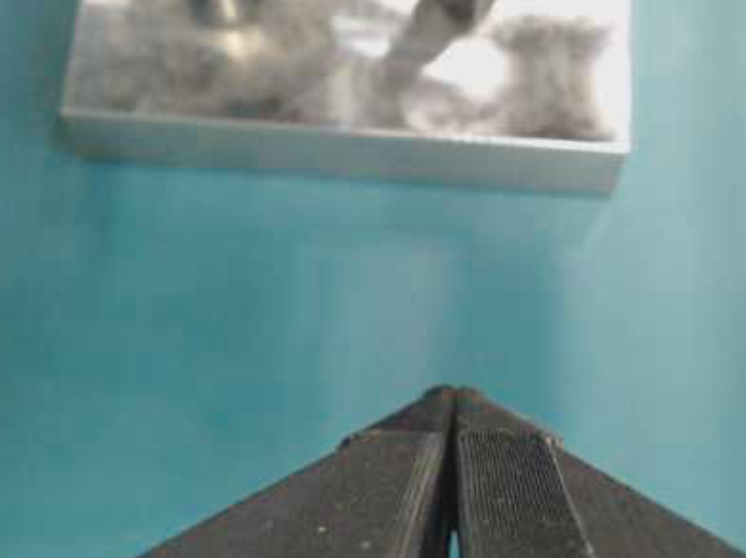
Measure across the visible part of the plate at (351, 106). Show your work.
True span ≈ 14.9 cm
Edges: (71, 58), (630, 58)
Span in pixels = 630 − 71 = 559 px
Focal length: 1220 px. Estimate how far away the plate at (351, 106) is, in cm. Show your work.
Distance from the camera = focal length × true span / span in pixels = 1220 × 14.9 / 559 = 32.5 cm
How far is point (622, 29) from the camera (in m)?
0.333
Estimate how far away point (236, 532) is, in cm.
9.7
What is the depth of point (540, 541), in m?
0.094
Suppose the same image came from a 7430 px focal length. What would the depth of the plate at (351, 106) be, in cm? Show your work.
Distance from the camera = focal length × true span / span in pixels = 7430 × 14.9 / 559 = 198.0 cm
